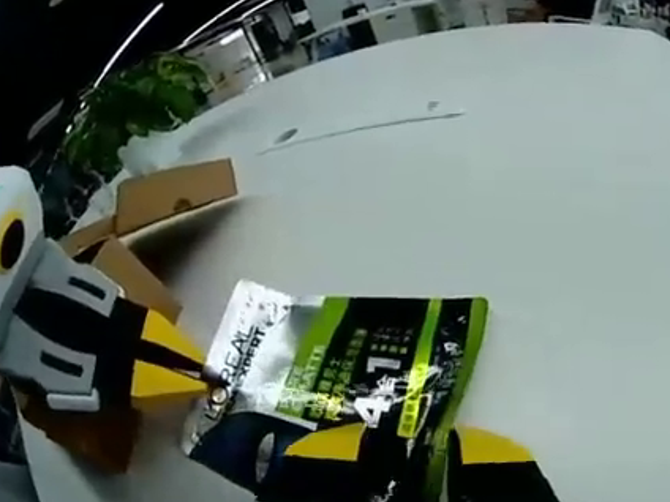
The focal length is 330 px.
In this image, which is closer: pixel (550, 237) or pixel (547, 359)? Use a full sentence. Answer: Weighing pixel (550, 237) against pixel (547, 359) for camera distance, the nearer is pixel (547, 359).
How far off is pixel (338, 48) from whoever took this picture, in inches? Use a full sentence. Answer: Pixel (338, 48) sits 147.3 in from the camera.
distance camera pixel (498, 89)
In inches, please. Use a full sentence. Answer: Measured from the camera, pixel (498, 89) is 12.7 in away.
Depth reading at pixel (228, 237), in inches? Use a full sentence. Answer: The camera sees pixel (228, 237) at a depth of 12.3 in.
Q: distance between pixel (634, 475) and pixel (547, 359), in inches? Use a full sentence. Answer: A straight line from pixel (634, 475) to pixel (547, 359) would be 2.6 in long.
